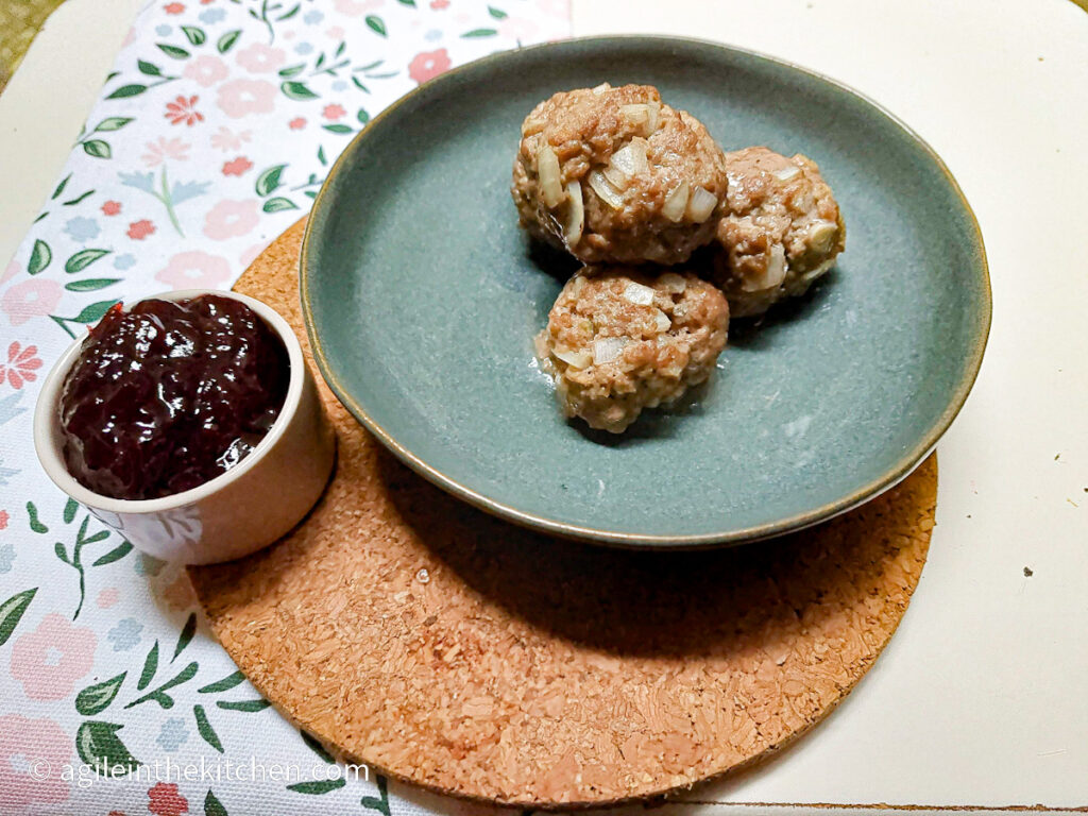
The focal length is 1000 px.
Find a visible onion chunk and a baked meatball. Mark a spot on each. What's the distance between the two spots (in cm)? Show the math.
Visible onion chunk: at (575, 215), depth ≈ 26.6 cm
Baked meatball: at (619, 176), depth ≈ 25.9 cm
Gap in the image plane ≈ 1.4 cm
Depth gap = 26.6 − 25.9 = 0.7 cm
Total distance = √(gap in the image plane² + depth gap²) = √(1.4² + 0.7²) = 1.6 cm
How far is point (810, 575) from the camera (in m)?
0.259
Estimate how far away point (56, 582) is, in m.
0.275
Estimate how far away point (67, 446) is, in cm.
24.0
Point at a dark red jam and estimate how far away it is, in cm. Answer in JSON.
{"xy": [171, 395], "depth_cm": 23.5}
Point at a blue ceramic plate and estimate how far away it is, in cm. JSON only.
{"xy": [775, 386], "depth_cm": 28.0}
